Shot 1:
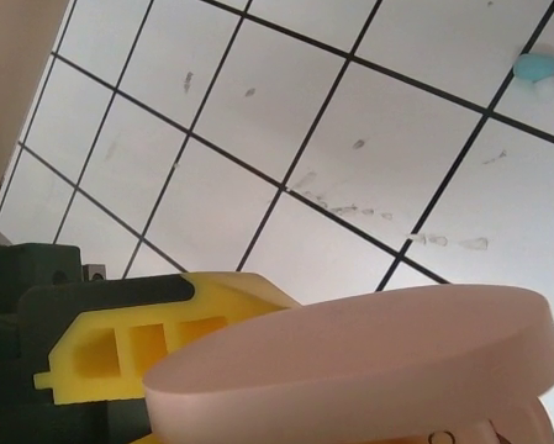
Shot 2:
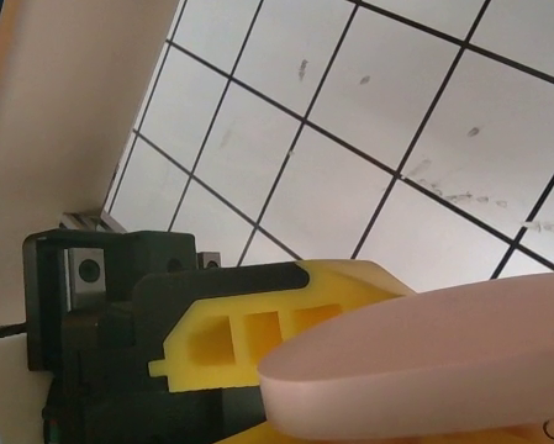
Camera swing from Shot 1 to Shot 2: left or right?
left
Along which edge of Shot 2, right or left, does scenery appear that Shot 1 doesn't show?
left
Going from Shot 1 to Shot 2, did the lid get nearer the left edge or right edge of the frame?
right edge
